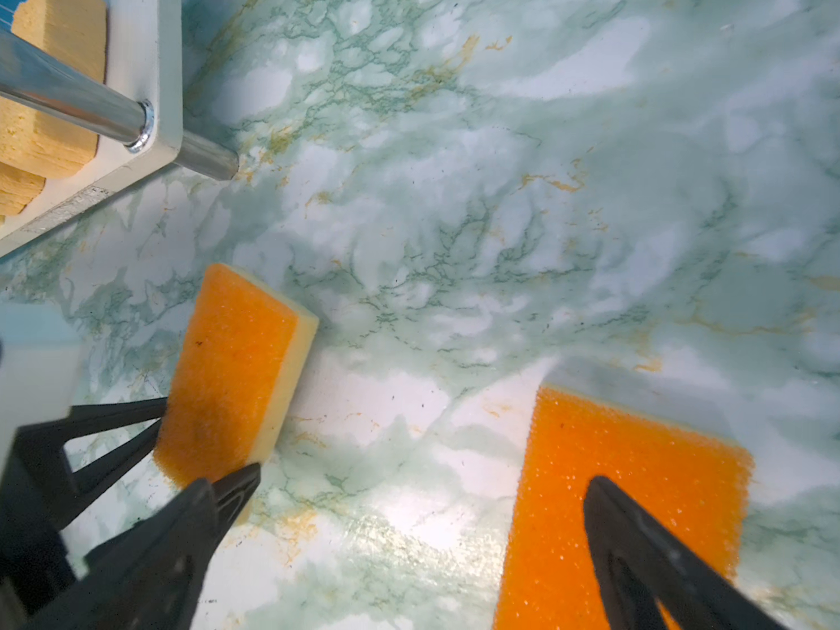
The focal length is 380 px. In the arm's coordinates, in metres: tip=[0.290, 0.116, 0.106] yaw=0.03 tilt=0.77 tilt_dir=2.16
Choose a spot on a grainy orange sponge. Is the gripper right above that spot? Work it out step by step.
Grainy orange sponge: pixel (249, 329)
Where the gripper would land: (488, 426)
Offset right in the image ≈ -0.108 m
Offset up in the image ≈ 0.043 m
Image right, in the arm's axes = (cos(yaw), sin(yaw)) = (cos(0.03), sin(0.03)) = (1.000, 0.030)
Image up, in the arm's axes = (-sin(yaw), cos(yaw)) = (-0.030, 1.000)
Move = offset right × image right + offset up × image up = -0.108 × (1.000, 0.030) + 0.043 × (-0.030, 1.000) = (-0.109, 0.040) m
Goal = tip + move = (0.290, 0.116) + (-0.109, 0.040) = (0.181, 0.156) m
Length of the move = √((-0.109)² + 0.040²) = 0.116 m
Lined up (within 0.02 m)? 0.116 ≥ 0.02, so no
